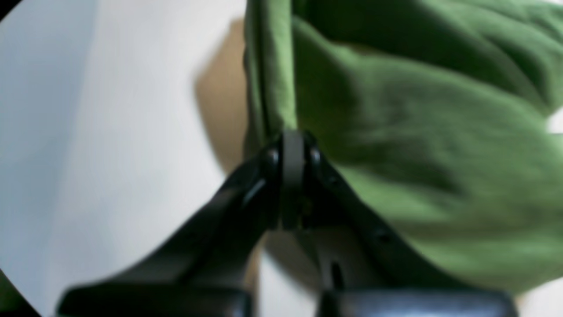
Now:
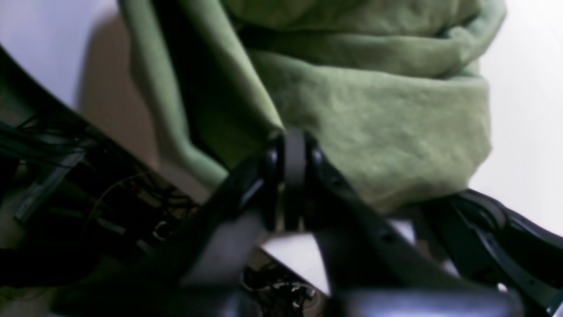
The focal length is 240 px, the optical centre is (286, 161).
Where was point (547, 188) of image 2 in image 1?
out of view
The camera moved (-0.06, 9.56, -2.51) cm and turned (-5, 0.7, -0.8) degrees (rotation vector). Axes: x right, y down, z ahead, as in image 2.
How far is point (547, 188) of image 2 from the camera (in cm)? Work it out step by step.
Match in image 1: out of view, so can't triangulate
Estimated depth ≈ 18.7 cm
